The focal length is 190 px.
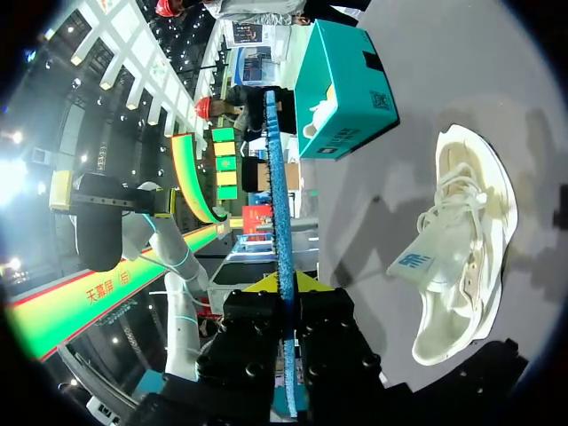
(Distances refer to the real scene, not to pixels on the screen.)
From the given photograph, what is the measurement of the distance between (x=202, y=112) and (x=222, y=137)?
21.789 ft

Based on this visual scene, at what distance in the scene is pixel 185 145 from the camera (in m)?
6.388

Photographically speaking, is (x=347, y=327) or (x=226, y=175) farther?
(x=226, y=175)

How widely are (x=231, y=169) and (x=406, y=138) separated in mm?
7707

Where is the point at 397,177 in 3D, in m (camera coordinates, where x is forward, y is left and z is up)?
(0.340, -0.226, 0.055)

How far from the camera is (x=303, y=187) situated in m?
4.173

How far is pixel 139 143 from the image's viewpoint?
4523 millimetres

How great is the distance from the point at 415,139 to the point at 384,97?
0.111 meters

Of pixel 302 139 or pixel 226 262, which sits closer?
pixel 302 139

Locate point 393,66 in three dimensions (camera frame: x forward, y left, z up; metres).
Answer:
(0.268, -0.222, 0.291)

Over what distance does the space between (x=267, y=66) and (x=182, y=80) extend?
388.1cm

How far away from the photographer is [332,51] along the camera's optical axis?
0.285m

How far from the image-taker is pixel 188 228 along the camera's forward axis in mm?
7413

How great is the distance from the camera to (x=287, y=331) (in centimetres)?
8.8

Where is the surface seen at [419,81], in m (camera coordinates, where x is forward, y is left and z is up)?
(0.217, -0.233, 0.218)

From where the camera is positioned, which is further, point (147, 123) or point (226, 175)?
point (226, 175)

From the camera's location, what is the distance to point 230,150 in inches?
287.71

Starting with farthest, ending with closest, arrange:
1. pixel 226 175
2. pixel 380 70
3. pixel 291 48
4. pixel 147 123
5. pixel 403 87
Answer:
pixel 226 175 → pixel 147 123 → pixel 291 48 → pixel 380 70 → pixel 403 87

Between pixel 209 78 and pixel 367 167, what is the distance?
922.5 centimetres

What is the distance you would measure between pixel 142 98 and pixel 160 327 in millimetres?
8059

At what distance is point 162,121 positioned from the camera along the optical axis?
552.3 cm

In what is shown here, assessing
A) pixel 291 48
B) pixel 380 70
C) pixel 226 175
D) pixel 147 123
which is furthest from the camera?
pixel 226 175

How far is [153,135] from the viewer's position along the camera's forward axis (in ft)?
16.820
